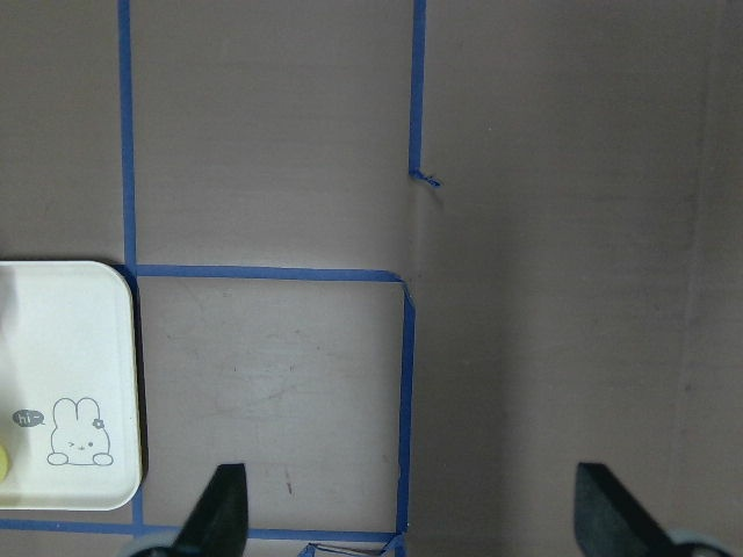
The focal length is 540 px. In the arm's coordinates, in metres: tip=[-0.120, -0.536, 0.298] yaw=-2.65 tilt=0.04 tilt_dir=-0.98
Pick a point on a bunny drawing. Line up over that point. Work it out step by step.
Bunny drawing: pixel (81, 443)
Where the gripper would land: (393, 321)
Error right in the picture ≈ -0.280 m
Error up in the picture ≈ -0.105 m
Picture right, in the arm's axes = (cos(yaw), sin(yaw)) = (cos(-2.65), sin(-2.65)) = (-0.882, -0.472)
Picture up, in the arm's axes = (-sin(yaw), cos(yaw)) = (0.472, -0.882)
Move = error right × picture right + error up × picture up = -0.280 × (-0.882, -0.472) + (-0.105) × (0.472, -0.882) = (0.197, 0.225) m
Goal = tip + move = (-0.120, -0.536) + (0.197, 0.225) = (0.077, -0.311) m
Distance to move = √(0.197² + 0.225²) = 0.299 m
Lined up before moving (within 0.02 m)? 0.299 ≥ 0.02, so no
